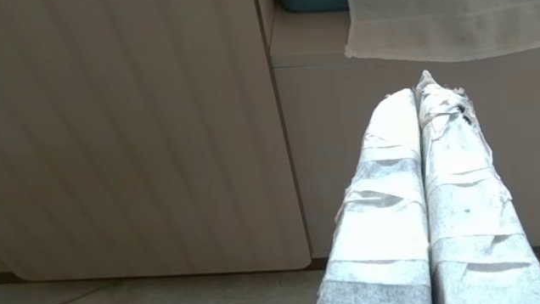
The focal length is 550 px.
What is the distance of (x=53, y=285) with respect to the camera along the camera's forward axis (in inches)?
34.79

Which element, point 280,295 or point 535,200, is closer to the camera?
point 535,200

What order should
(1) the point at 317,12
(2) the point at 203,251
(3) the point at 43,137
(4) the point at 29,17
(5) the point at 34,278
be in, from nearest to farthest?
1. (4) the point at 29,17
2. (1) the point at 317,12
3. (3) the point at 43,137
4. (2) the point at 203,251
5. (5) the point at 34,278

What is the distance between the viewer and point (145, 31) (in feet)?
1.58

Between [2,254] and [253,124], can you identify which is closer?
[253,124]

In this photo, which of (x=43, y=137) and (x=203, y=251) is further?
(x=203, y=251)

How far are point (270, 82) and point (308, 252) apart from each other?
0.30m

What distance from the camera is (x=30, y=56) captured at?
0.52m

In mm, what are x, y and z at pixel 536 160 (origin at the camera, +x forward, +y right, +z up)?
(573, 297, -10)

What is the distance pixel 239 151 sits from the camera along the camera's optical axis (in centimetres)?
58.6

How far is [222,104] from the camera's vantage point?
536 millimetres

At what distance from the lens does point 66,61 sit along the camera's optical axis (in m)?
0.52

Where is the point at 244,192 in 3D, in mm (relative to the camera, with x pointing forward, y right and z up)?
(640, -26, -46)

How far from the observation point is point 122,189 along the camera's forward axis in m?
0.66

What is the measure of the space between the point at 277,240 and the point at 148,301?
239 millimetres

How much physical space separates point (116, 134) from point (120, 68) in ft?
0.30

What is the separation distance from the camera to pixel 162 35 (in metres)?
0.48

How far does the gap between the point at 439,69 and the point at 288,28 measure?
14.8 cm

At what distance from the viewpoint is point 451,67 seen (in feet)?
1.59

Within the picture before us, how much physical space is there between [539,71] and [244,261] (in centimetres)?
45.3

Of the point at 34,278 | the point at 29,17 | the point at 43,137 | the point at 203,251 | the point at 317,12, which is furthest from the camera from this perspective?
the point at 34,278

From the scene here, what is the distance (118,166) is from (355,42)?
0.968 feet

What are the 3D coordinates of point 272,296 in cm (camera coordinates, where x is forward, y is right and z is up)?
(79.3, 0.8, -20.5)
